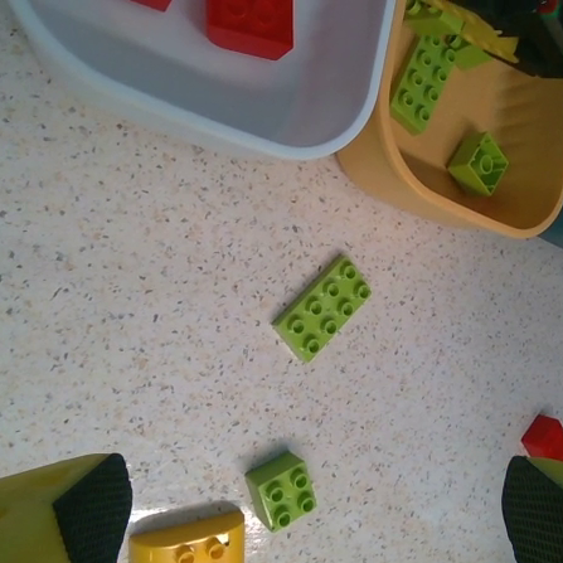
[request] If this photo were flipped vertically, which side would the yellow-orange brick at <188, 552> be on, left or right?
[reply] left
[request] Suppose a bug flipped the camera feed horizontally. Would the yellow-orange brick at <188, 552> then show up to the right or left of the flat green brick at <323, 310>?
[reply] right
